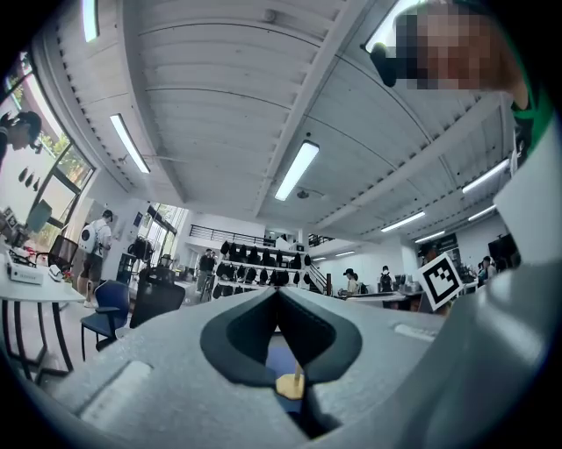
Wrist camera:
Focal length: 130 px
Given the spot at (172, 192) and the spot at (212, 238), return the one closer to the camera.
The spot at (172, 192) is nearer the lens.
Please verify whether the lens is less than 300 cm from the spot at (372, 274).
No.
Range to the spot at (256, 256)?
274 cm or so.
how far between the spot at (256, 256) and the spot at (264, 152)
They're about 201 cm apart.
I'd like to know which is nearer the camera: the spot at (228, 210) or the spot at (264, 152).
Should be the spot at (264, 152).
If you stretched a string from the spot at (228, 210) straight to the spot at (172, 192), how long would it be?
Close to 163 cm.
